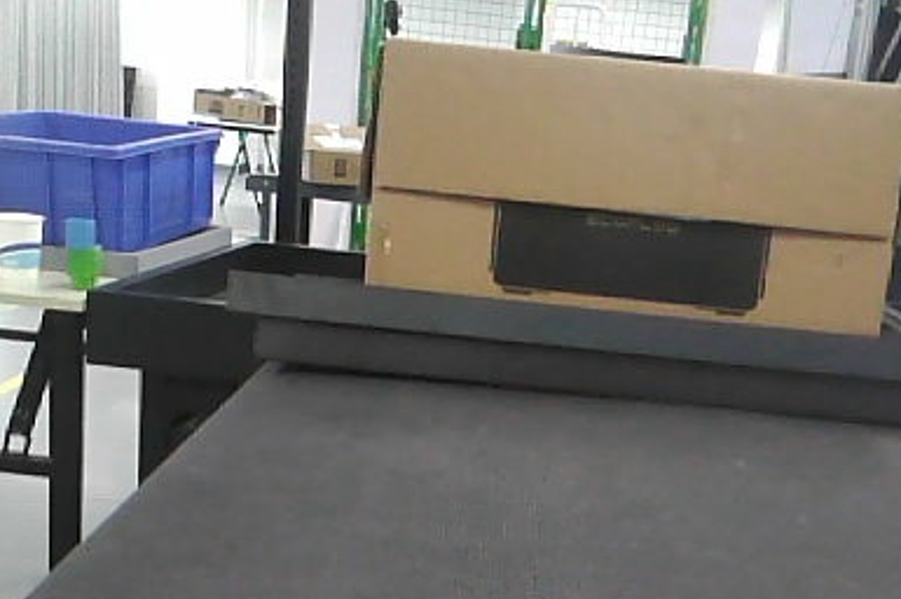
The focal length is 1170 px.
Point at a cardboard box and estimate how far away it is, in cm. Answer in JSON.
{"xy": [551, 178], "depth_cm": 101.4}
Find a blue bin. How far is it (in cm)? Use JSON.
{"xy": [136, 174], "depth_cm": 162.6}
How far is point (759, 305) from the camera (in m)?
1.033
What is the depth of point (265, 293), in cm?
101.5
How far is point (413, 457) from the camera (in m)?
0.819
